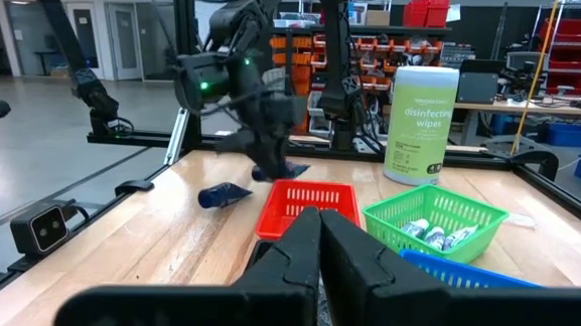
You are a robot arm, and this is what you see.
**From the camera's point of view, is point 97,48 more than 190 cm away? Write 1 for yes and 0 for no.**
1

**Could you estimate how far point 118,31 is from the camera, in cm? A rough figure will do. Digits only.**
455

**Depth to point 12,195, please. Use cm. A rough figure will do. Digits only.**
242

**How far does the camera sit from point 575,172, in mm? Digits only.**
3312

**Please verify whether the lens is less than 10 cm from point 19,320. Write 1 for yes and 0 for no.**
0

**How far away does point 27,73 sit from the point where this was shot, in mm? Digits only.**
4693

